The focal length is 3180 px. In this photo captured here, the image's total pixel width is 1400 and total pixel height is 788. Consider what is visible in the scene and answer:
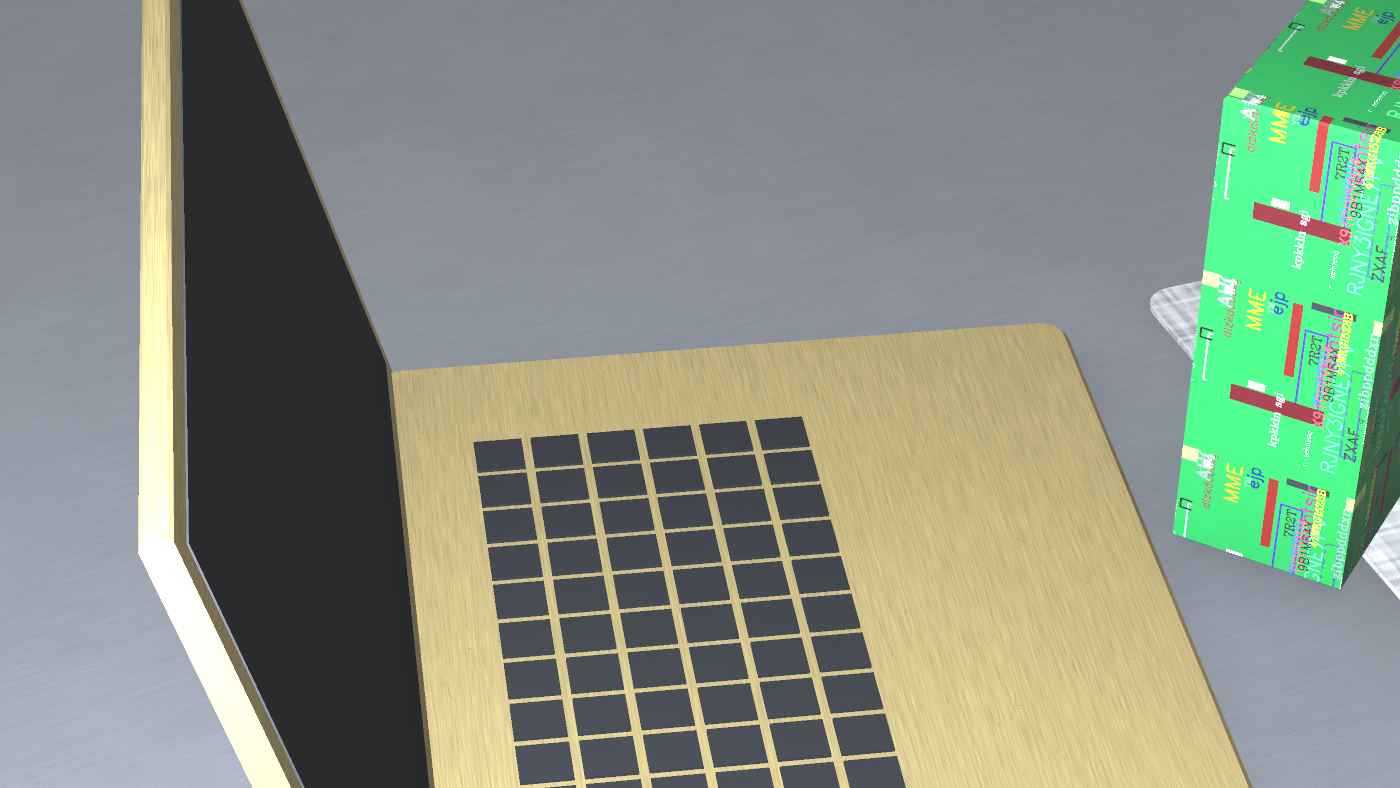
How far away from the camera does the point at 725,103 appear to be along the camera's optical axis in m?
1.267

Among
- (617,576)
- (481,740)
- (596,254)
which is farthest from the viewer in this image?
(596,254)

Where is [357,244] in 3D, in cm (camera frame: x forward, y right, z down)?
(118.2, -12.7, -5.6)

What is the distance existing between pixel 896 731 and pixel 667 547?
111 millimetres

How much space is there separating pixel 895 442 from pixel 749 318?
10.3cm

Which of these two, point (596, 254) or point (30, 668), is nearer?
point (30, 668)

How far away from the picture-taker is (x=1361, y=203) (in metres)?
0.938

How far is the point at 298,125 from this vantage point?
49.26 inches

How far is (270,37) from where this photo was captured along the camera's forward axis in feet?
4.292

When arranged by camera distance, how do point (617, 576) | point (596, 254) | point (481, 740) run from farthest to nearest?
point (596, 254) > point (617, 576) > point (481, 740)

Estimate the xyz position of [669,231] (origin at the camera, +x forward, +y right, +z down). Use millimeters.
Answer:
(1190, -11, -61)

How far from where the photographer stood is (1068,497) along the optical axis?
3.409 ft

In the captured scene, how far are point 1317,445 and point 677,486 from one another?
20.6 centimetres

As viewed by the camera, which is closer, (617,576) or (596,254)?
(617,576)

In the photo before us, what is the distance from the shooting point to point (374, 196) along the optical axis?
1209 millimetres

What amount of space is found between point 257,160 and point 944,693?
10.24 inches

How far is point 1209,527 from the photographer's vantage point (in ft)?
3.378

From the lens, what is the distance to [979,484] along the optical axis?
1.044m

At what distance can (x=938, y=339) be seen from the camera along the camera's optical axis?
1112 mm

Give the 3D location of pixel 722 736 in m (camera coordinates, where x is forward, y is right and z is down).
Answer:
(0.942, 0.007, 0.101)

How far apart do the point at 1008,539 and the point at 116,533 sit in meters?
0.291

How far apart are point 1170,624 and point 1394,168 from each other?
0.526 feet

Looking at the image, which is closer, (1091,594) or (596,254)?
(1091,594)
